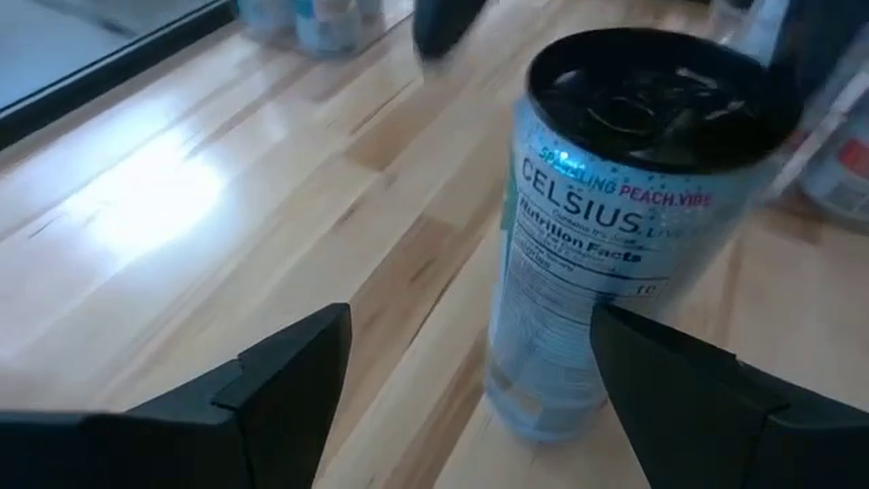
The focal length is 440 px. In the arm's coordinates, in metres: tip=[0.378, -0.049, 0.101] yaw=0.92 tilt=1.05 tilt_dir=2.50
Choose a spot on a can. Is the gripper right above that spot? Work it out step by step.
Can: at (598, 231)
Where the gripper would land: (468, 453)
Error right in the picture ≈ 0.026 m
Error up in the picture ≈ 0.009 m
Picture right, in the arm's axes = (cos(yaw), sin(yaw)) = (cos(0.92), sin(0.92)) = (0.606, 0.796)
Picture up, in the arm's axes = (-sin(yaw), cos(yaw)) = (-0.796, 0.606)
Move = error right × picture right + error up × picture up = 0.026 × (0.606, 0.796) + 0.009 × (-0.796, 0.606) = (0.009, 0.026) m
New position = tip + move = (0.378, -0.049) + (0.009, 0.026) = (0.387, -0.023) m
Length of the move = √(0.009² + 0.026²) = 0.028 m
Lined up (within 0.02 m)? 0.028 ≥ 0.02, so no
